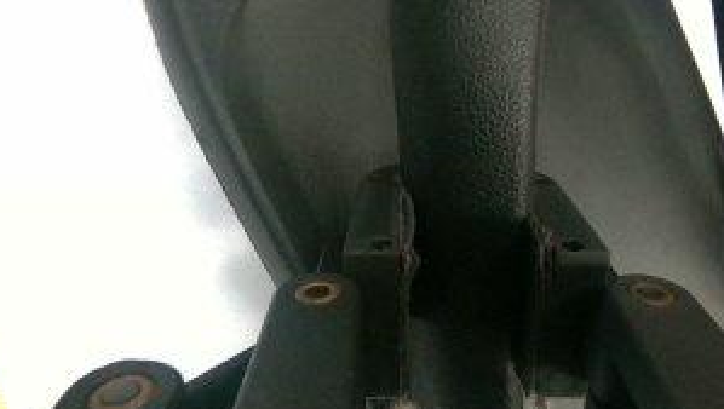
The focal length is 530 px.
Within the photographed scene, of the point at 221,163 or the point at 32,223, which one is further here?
the point at 32,223

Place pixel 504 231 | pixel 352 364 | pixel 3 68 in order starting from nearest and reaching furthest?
1. pixel 352 364
2. pixel 504 231
3. pixel 3 68

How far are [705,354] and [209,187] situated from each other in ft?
0.377

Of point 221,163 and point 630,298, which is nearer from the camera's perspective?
point 630,298

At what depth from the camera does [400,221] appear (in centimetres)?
8.4

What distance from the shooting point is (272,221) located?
0.328 feet

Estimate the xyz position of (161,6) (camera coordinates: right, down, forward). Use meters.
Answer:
(-0.036, -0.036, 0.097)

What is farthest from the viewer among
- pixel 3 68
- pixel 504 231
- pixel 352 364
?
pixel 3 68

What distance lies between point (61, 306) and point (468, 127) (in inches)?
4.55

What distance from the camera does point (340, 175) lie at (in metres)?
0.107

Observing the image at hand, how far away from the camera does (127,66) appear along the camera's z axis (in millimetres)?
135

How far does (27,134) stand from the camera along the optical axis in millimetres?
135

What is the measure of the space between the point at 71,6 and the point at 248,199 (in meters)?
0.076

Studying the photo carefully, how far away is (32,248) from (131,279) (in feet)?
0.082

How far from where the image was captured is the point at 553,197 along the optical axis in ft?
0.304

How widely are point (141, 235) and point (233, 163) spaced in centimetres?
5.3

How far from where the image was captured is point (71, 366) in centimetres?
14.0

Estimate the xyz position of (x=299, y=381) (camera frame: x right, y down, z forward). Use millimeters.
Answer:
(-7, 19, 59)

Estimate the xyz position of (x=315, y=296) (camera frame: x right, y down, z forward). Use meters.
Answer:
(-0.006, 0.013, 0.077)

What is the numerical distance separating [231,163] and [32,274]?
0.074m

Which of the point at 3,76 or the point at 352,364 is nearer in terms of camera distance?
the point at 352,364

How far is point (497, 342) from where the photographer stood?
0.086 metres

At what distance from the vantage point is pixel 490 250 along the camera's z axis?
3.32 inches
